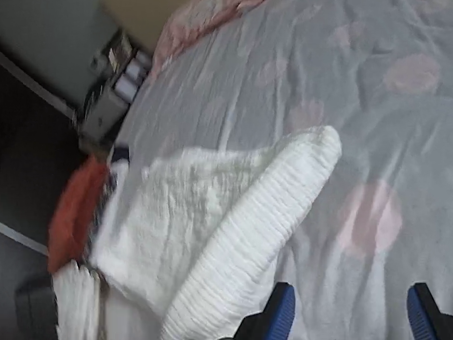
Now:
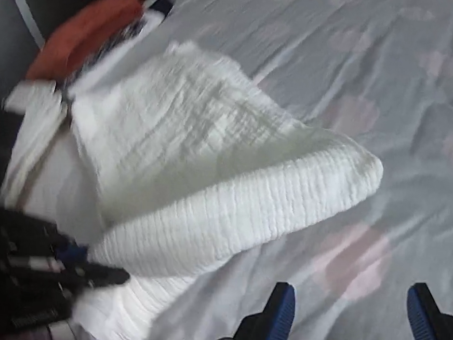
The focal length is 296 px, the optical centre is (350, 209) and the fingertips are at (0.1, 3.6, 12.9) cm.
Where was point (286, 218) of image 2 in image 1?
[284, 214]
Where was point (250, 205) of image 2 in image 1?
[251, 222]
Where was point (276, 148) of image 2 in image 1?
[254, 177]
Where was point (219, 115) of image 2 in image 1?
[205, 189]
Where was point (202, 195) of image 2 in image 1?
[213, 241]
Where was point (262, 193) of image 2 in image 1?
[254, 208]
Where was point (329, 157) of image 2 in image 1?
[289, 151]
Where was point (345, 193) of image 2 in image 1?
[317, 166]
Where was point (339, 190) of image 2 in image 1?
[311, 167]
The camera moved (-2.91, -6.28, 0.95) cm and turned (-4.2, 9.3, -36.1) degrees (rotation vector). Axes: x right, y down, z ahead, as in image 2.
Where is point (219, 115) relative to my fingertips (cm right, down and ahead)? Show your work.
Same point in image 1: (205, 189)
Lens distortion: noticeable, but triangulation still works here
Without the rotation = (205, 189) rotated by (4.2, -9.3, 36.1) degrees = (192, 59)
Parallax in y = 59 - 115 = -56 px
Pixels from centre = 59 - 209 = -150 px
Depth = (focal length · move down - pixels from centre · move ahead) / parallax = (296 · (-6.28) - (-150) · 0.95) / (-56) = (-1858.88 - (-142.5)) / (-56) = -1716.38 / (-56) = 30.6 cm
Right of the camera ≈ -15.3 cm
Down from the camera ≈ -10.9 cm
From the fingertips = (right, down, depth) - fingertips = (-15.3, -10.9, 30.6) - (0.1, 3.6, 12.9) = (-15.4, -14.5, 17.7) cm
Would the fingertips close on that exact spot? no
